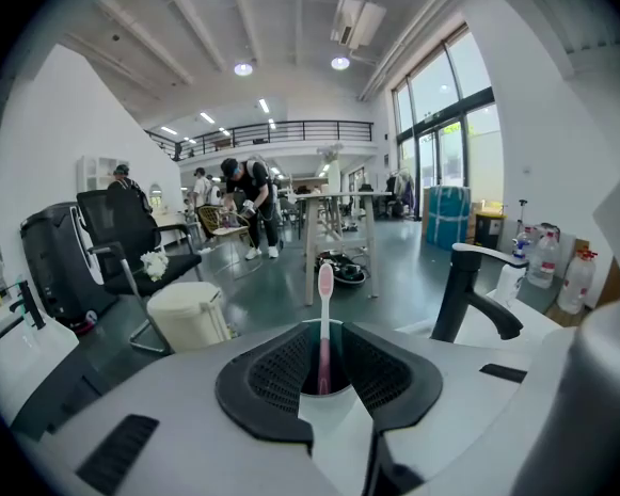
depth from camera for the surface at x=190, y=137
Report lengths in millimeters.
The surface at x=190, y=137 sits about 5070 millimeters away.
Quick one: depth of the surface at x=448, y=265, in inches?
55.5 inches from the camera.
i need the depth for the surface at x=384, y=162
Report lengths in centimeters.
It's roughly 447.5 centimeters from the lens.
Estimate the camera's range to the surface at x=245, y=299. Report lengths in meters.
1.242 meters.
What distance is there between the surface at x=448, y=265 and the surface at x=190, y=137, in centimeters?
Close to 883.2 centimeters.
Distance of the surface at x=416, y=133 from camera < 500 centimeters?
yes
